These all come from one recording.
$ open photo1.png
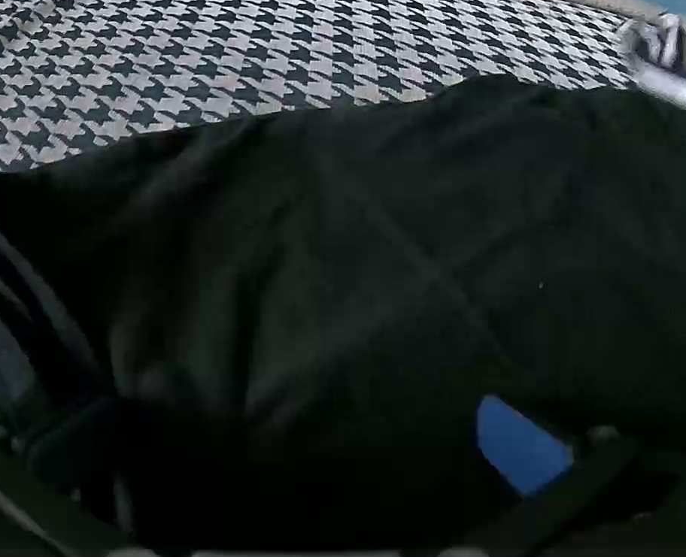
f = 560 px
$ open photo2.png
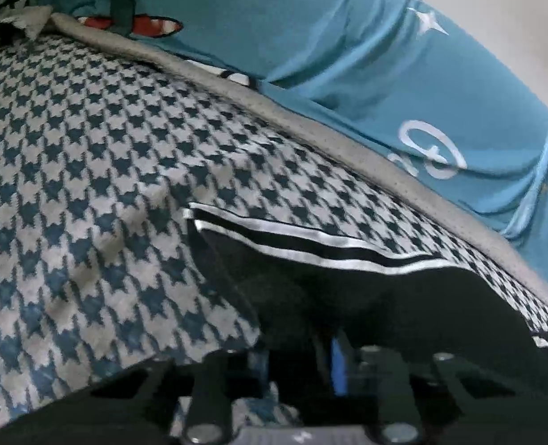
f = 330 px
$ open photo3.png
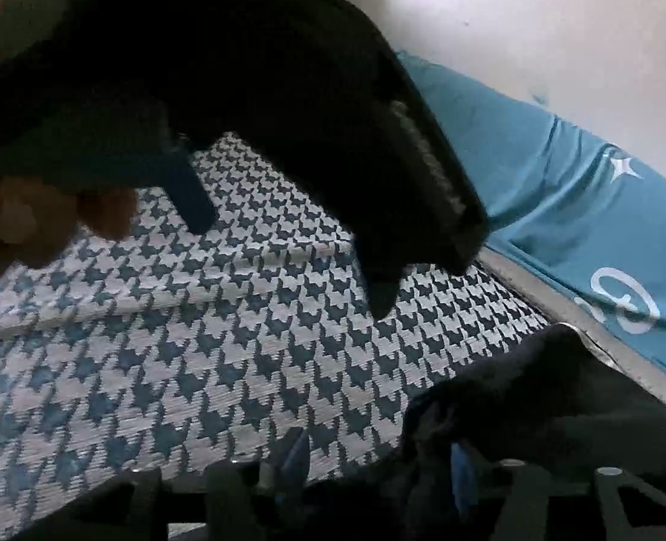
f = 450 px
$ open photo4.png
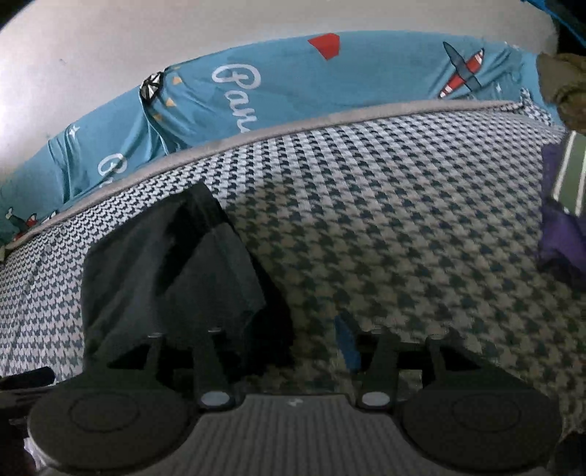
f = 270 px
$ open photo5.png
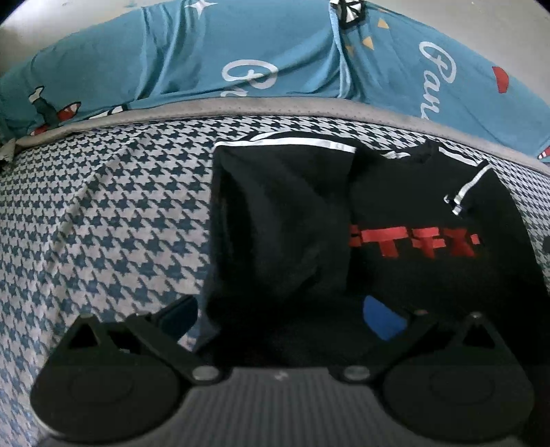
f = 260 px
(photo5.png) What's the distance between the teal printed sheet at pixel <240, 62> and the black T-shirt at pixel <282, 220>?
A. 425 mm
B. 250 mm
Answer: B
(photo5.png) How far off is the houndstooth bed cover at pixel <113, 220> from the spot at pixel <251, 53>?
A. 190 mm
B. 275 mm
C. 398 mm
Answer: B
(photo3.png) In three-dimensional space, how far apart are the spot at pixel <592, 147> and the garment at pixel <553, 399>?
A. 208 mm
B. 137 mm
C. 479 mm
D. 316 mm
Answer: D
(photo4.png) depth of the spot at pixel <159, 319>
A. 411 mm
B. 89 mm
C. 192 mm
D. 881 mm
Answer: C
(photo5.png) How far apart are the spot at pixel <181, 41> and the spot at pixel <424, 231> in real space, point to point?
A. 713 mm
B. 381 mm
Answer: B
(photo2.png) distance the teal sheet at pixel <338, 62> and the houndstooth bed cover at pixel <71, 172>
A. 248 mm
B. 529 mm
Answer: A
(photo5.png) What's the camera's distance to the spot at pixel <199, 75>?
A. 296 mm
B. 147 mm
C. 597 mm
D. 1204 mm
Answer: A
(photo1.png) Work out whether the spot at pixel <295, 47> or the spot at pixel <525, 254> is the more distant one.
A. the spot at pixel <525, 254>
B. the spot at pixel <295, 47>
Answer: B
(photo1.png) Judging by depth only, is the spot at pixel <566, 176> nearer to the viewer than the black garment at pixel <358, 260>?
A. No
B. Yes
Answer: A
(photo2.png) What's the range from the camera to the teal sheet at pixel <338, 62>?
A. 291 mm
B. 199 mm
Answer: A
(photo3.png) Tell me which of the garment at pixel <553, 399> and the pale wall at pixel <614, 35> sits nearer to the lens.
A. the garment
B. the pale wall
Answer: A
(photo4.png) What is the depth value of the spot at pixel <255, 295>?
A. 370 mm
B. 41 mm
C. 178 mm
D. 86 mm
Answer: C
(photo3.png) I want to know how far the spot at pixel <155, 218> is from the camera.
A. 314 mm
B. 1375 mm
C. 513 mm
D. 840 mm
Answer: A
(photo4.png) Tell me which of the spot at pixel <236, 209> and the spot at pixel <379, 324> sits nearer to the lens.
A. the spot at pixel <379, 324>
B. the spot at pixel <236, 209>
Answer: A
